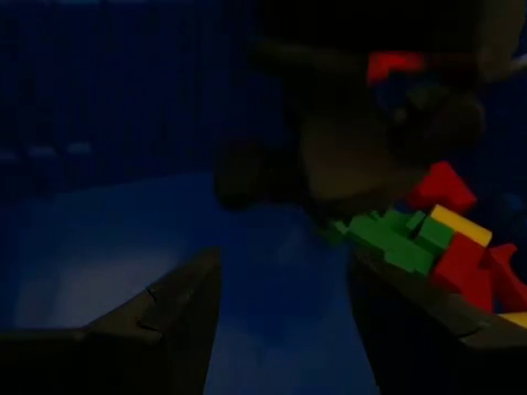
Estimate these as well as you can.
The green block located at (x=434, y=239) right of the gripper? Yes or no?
Yes

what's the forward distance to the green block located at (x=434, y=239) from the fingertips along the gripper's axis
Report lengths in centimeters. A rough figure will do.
About 22 centimeters

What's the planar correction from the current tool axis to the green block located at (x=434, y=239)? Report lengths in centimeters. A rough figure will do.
17 centimeters right, 11 centimeters down

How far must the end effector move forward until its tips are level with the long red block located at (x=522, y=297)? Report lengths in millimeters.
About 180 millimeters

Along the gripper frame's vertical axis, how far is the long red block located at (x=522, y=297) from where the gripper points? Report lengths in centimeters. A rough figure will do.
15 centimeters down

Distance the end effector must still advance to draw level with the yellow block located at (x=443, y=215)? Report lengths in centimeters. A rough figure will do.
About 25 centimeters

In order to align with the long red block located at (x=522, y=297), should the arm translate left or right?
Right

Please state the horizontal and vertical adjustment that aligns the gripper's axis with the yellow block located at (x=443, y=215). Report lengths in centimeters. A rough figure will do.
19 centimeters right, 9 centimeters down

